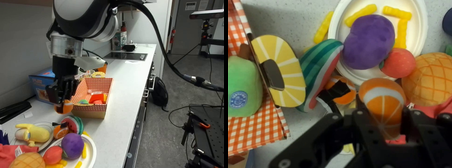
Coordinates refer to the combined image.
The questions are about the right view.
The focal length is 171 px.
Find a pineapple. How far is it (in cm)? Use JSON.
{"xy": [431, 79], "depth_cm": 26.2}
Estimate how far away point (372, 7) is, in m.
0.263
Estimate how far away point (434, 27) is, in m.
0.320
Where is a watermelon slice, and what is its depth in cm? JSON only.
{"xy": [320, 72], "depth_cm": 23.1}
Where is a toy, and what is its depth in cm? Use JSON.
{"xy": [383, 93], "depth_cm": 14.5}
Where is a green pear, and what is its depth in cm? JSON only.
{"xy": [236, 89], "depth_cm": 20.9}
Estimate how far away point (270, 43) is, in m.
0.154
